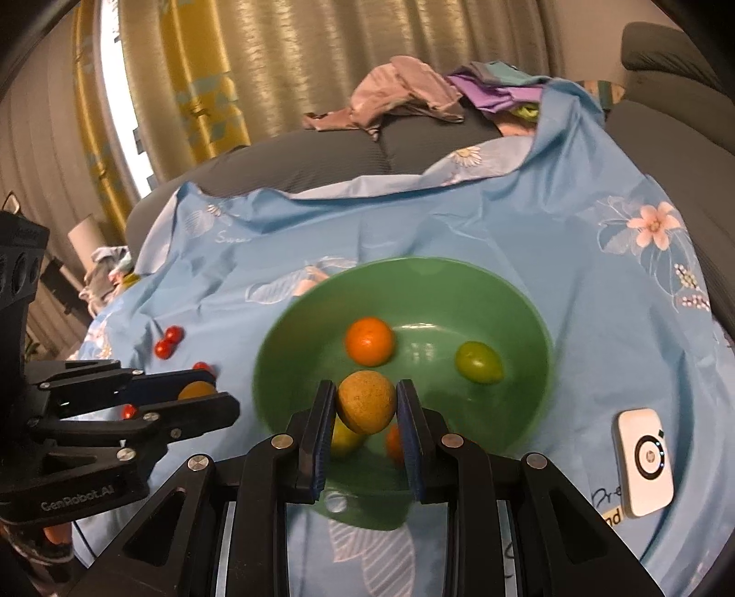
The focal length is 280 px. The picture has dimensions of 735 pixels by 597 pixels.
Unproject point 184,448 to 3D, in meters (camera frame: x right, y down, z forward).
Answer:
(-0.186, 0.137, 0.223)

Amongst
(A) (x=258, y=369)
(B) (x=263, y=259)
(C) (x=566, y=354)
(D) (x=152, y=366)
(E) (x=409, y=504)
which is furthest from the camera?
(B) (x=263, y=259)

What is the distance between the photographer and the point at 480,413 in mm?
201

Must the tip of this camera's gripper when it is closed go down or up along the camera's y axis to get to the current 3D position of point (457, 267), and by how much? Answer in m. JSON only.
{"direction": "up", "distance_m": 0.077}

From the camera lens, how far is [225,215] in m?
0.569

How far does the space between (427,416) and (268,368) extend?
140 mm

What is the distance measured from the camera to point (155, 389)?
11.9 centimetres

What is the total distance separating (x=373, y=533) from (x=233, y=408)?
127 millimetres

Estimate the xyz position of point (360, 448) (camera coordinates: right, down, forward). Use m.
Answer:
(-0.004, 0.101, 0.199)

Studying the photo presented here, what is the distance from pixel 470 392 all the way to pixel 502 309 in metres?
0.074

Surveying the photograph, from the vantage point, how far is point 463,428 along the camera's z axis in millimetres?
198

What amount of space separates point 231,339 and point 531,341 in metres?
0.334

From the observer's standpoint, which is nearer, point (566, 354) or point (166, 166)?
point (566, 354)

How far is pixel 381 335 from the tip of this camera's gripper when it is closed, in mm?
120

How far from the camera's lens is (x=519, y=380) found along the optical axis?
0.617 feet

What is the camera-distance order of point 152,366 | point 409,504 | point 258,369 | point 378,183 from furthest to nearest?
1. point 378,183
2. point 152,366
3. point 258,369
4. point 409,504

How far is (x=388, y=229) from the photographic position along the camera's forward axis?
17.99 inches

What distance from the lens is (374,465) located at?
186 mm

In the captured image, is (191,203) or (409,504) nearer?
(409,504)

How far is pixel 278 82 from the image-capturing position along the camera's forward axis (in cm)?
71.5

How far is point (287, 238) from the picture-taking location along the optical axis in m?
0.530

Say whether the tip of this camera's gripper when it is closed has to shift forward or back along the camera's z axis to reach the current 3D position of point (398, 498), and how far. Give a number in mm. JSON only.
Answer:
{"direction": "back", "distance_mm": 22}

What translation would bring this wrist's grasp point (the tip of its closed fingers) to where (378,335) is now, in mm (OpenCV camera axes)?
(10, -18, 117)

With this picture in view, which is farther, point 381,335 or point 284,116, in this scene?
point 284,116

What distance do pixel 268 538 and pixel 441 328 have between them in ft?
0.791

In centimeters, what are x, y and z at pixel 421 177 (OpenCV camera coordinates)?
(10.8, -26.5, 49.4)

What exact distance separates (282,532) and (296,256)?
0.446 metres
